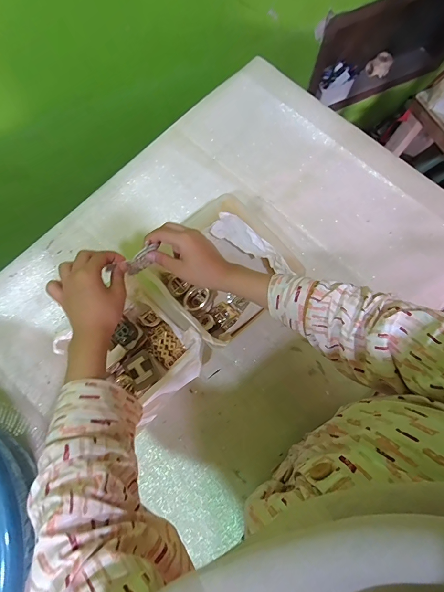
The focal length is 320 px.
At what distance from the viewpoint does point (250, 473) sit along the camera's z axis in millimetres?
490

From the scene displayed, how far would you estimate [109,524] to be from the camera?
0.866 ft

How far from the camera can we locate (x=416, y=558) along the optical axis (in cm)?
13.6

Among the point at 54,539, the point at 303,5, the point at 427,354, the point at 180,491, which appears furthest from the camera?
the point at 303,5

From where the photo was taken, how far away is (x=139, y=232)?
0.591 m

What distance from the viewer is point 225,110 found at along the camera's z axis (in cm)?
65.2

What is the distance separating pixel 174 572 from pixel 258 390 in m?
0.284

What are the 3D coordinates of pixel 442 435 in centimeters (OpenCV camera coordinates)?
(14.6, 9.2, 21.3)

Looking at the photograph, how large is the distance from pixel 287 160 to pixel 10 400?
0.647 m

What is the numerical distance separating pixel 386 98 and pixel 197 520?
1.723 metres

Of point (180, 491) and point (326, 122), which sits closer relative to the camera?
point (180, 491)

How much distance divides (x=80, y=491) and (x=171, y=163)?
1.815 ft

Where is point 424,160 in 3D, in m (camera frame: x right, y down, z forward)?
(0.774, -0.518, 1.231)

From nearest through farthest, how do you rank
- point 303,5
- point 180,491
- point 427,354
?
point 427,354 → point 180,491 → point 303,5

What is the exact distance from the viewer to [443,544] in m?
0.133

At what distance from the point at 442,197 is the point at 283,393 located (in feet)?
1.547

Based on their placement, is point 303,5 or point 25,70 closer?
point 25,70

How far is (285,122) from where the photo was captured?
640 millimetres

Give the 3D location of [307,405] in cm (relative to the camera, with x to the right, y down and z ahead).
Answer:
(13.8, 17.7, 51.9)

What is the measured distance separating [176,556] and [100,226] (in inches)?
20.08

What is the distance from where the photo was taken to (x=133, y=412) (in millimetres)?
360

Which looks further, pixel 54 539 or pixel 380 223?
pixel 380 223

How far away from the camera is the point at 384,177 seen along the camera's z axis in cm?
61.3
